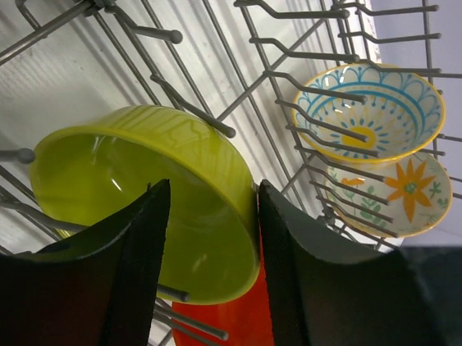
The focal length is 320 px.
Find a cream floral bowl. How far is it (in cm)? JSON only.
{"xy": [400, 118], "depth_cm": 29.8}
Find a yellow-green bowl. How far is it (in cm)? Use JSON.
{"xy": [93, 167], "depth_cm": 16.9}
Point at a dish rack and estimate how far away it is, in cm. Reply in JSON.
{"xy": [335, 30], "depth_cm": 34.7}
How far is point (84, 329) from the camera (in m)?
0.062
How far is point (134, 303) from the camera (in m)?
0.092
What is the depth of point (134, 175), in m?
0.179
